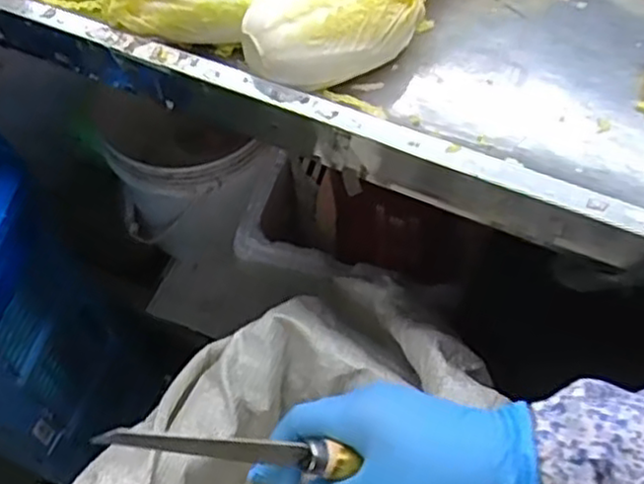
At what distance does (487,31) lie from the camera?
56.7 centimetres

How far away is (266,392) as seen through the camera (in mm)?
646

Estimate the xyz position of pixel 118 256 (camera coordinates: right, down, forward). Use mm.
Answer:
(-339, 23, 1182)

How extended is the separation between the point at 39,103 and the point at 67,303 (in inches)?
13.88

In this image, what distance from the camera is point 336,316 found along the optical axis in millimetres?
679

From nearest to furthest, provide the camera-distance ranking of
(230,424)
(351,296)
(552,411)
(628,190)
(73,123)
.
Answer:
(552,411)
(628,190)
(230,424)
(351,296)
(73,123)

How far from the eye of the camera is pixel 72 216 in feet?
3.791

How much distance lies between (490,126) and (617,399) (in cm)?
20.3

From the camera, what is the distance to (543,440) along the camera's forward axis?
14.68 inches

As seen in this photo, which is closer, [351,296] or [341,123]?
[341,123]

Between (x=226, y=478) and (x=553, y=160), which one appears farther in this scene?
(x=226, y=478)

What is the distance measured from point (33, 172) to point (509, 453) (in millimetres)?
1005

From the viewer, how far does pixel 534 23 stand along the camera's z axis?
57.3 centimetres

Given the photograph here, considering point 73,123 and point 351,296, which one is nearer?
point 351,296

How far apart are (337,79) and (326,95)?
14 mm

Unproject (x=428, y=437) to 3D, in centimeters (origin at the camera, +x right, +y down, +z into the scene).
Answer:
(5.6, 10.2, 38.7)

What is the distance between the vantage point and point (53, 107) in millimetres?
1135

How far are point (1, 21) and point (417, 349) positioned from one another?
437mm

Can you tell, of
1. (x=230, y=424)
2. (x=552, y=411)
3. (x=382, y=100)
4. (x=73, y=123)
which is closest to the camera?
(x=552, y=411)

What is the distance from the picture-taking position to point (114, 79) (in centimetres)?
56.8

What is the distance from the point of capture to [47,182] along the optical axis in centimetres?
117.4

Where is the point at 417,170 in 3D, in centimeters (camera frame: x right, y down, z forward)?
(6.3, -4.8, 47.3)

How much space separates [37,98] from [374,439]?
0.945m
